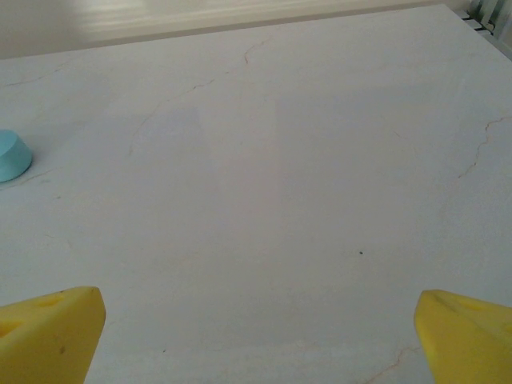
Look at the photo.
Left or right of the claw is the blue case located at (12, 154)?
Left

Determine the axial distance between the fingertips and the blue case.
6.0 inches

